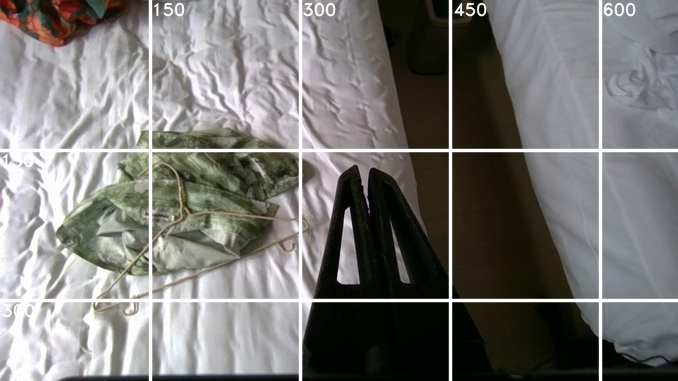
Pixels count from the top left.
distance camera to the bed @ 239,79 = 0.780 meters
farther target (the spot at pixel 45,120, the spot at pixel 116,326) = The spot at pixel 45,120
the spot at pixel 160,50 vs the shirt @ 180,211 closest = The shirt @ 180,211
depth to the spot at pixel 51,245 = 0.643 meters
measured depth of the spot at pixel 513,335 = 1.179 meters
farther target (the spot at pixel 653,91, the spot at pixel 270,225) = The spot at pixel 653,91
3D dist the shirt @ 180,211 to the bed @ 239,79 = 0.338 meters
